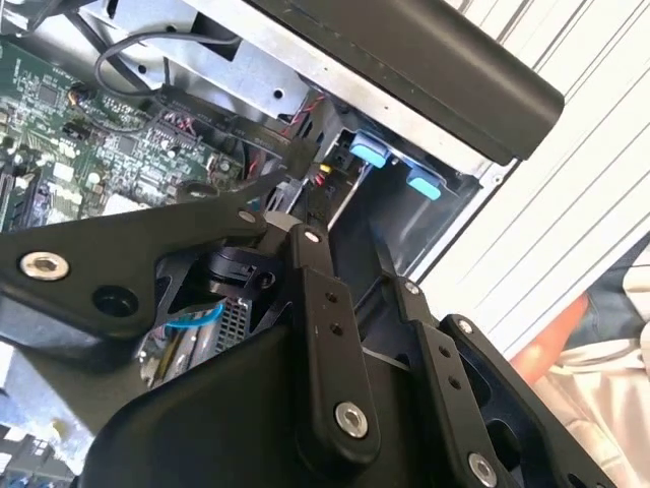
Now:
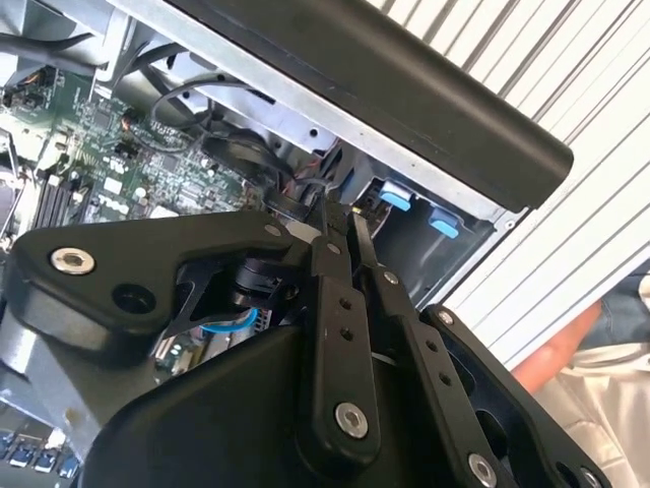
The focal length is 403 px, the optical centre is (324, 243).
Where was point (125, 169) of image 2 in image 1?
[76, 152]
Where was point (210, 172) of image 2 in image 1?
[171, 154]
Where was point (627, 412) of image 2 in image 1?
[621, 408]
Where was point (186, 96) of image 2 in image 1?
[142, 70]
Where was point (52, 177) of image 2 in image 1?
out of view
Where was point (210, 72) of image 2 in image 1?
[158, 23]
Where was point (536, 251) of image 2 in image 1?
[522, 239]
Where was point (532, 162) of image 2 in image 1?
[520, 103]
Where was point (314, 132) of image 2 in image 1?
[278, 94]
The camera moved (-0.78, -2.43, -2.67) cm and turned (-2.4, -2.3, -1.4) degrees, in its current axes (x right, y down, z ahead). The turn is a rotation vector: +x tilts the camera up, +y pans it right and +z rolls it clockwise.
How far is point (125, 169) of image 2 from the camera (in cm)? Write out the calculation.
In image 1: (76, 152)
Lens distortion: small
Without the rotation = (76, 152) rotated by (2.4, 2.3, 1.4) degrees = (98, 131)
Parallax in y = 131 - 169 = -38 px
Pixels from centre = 131 - 243 = -112 px
Depth = (focal length · move down - pixels from centre · move ahead) / parallax = (403 · (-2.43) - (-112) · (-2.67)) / (-38) = (-979.29 - 299.04) / (-38) = -1278.33 / (-38) = 33.6 cm
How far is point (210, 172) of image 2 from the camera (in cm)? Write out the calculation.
In image 1: (171, 154)
Lens distortion: small
Without the rotation = (171, 154) rotated by (2.4, 2.3, 1.4) degrees = (190, 134)
Parallax in y = 134 - 172 = -38 px
Pixels from centre = 134 - 243 = -109 px
Depth = (focal length · move down - pixels from centre · move ahead) / parallax = (403 · (-2.43) - (-109) · (-2.67)) / (-38) = (-979.29 - 291.03) / (-38) = -1270.32 / (-38) = 33.4 cm
